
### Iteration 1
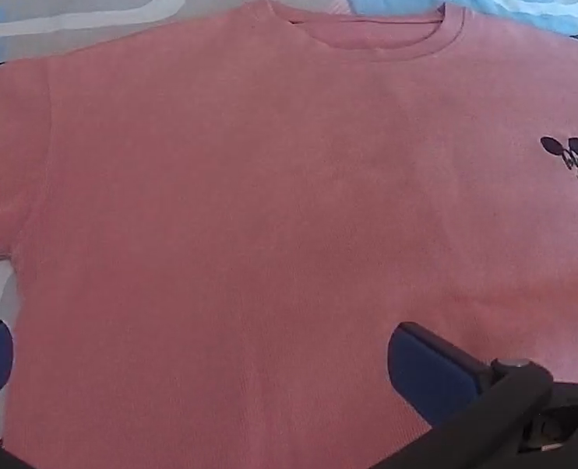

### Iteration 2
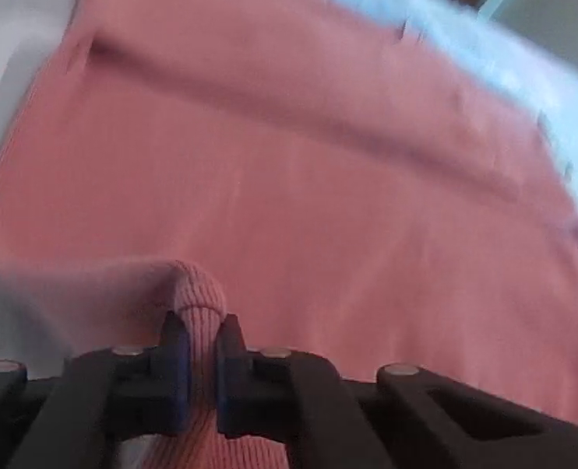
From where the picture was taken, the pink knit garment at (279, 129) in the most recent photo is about 36.1 cm away.
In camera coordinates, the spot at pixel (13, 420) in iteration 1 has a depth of 25.9 cm.
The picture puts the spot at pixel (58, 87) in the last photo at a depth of 28.3 cm.
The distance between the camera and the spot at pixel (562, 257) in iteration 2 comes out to 46.8 cm.
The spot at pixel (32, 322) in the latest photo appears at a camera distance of 20.6 cm.
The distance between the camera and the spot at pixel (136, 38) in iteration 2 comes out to 34.3 cm.
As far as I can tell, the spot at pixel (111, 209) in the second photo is 25.3 cm from the camera.
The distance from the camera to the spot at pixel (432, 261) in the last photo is 35.2 cm.
